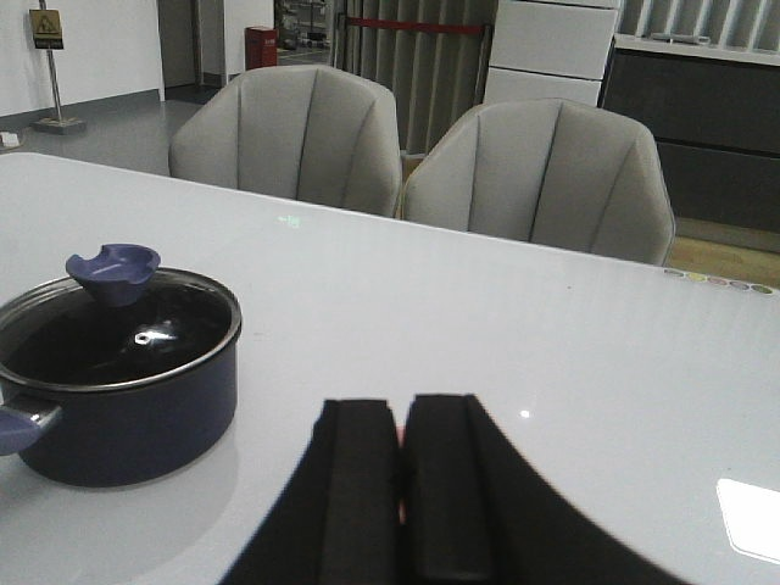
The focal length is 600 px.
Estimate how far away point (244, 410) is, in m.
0.507
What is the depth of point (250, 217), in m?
0.892
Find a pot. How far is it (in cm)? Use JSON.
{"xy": [139, 399], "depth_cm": 38.6}
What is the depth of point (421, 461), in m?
0.102
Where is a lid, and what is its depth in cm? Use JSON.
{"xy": [68, 341], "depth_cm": 43.9}
